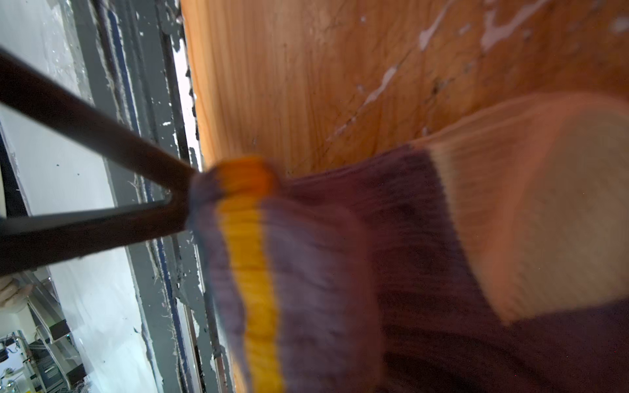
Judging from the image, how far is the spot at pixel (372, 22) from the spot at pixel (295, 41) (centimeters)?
around 2.7 centimeters

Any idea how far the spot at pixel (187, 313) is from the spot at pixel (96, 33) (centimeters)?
around 19.4 centimeters

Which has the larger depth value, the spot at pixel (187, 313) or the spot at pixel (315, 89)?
the spot at pixel (187, 313)

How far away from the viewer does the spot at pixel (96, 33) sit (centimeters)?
around 14.4 centimeters

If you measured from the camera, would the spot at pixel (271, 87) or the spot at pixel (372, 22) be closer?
the spot at pixel (372, 22)

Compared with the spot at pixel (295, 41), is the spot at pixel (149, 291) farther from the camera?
yes

